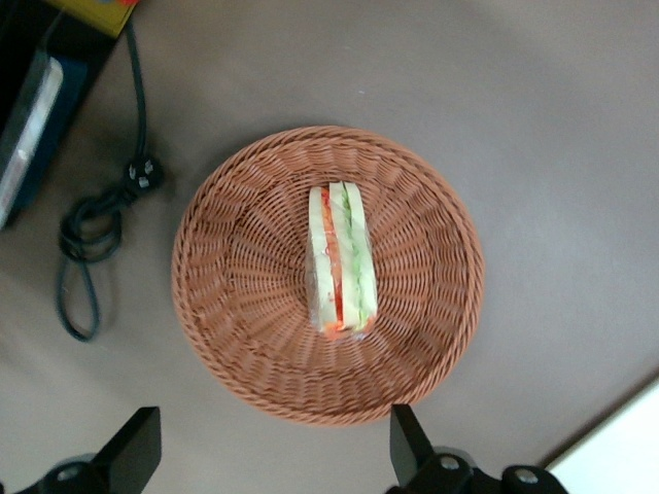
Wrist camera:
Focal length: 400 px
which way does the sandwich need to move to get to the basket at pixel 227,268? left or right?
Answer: left
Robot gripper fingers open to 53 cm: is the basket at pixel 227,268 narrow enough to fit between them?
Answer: yes
